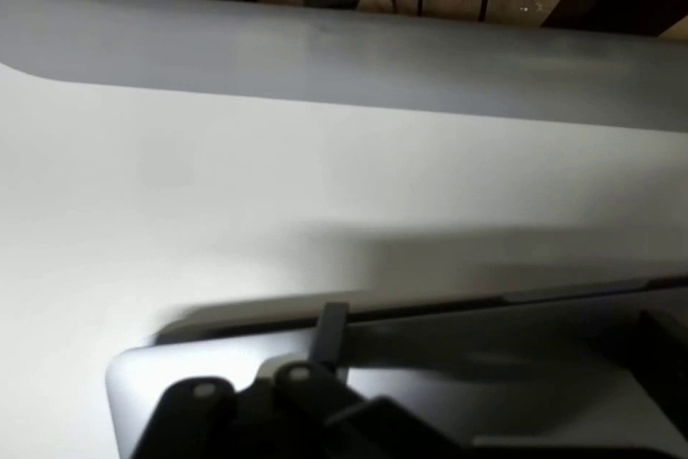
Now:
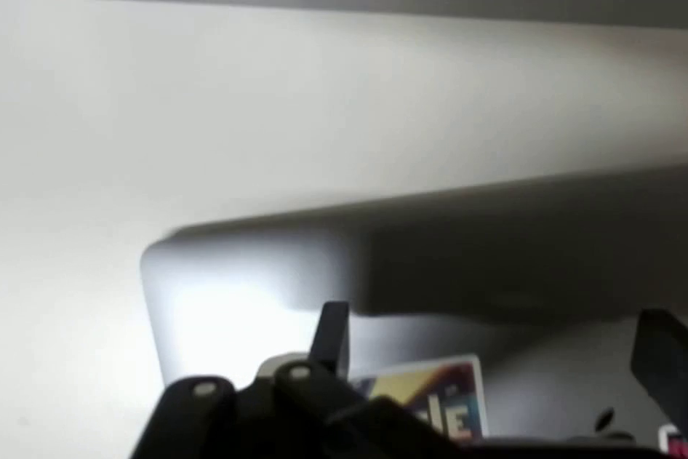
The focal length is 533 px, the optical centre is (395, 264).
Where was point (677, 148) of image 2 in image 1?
[687, 252]
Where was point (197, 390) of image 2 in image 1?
on the gripper
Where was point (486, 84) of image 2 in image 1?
[493, 184]
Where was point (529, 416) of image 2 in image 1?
out of view
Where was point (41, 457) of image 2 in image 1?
out of view
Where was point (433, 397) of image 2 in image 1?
out of view
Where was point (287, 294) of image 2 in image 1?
hidden
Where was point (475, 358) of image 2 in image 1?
out of view
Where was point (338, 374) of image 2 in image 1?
on the gripper
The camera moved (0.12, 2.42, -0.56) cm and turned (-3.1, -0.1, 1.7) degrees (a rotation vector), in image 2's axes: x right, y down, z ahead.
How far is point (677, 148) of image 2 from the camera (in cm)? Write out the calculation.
Match in image 1: (687, 252)
Lens distortion: small
Without the rotation = (687, 252) rotated by (3.1, 0.1, -1.7) degrees = (688, 214)
Parallax in y = 214 - 148 = 66 px
Pixels from centre = 214 - 264 = -50 px
Depth = (focal length * move down - pixels from centre * move ahead) / parallax = (533 * 2.42 - (-50) * (-0.56)) / 66 = (1289.86 - 28) / 66 = 1261.86 / 66 = 19.1 cm
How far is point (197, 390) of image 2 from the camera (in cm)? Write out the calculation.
Match in image 1: it moves with the camera, so can't triangulate
Depth ≈ 10.5 cm
